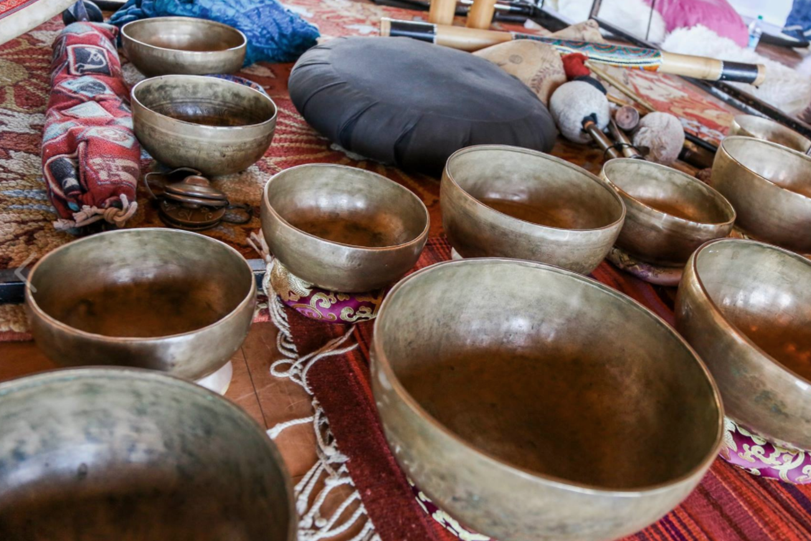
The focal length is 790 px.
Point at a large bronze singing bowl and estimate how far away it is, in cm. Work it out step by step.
Location: (539, 402)
Endpoints: (374, 331), (705, 470)
Apparent size = √((705 - 374)² + (470 - 331)²) = 359 px
Actual size ≈ 27.9 cm
Distance from the camera = focal length × actual size / apparent size = 790 × 27.9 / 359 = 61.4 cm
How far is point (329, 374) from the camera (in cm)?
67.6
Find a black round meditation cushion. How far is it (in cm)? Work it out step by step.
Location: (413, 100)
Endpoints: (287, 83), (554, 123)
Apparent size = √((554 - 287)² + (123 - 83)²) = 270 px
Actual size ≈ 33.9 cm
Distance from the camera = focal length × actual size / apparent size = 790 × 33.9 / 270 = 99.2 cm
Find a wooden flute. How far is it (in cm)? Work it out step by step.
Location: (579, 46)
Endpoints: (380, 23), (765, 75)
Apparent size = √((765 - 380)² + (75 - 23)²) = 388 px
Actual size ≈ 70.0 cm
Distance from the camera = focal length × actual size / apparent size = 790 × 70.0 / 388 = 142.5 cm
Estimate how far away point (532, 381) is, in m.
0.660
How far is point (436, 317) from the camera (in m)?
0.633
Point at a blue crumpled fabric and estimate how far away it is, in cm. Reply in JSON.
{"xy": [225, 9], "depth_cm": 121.6}
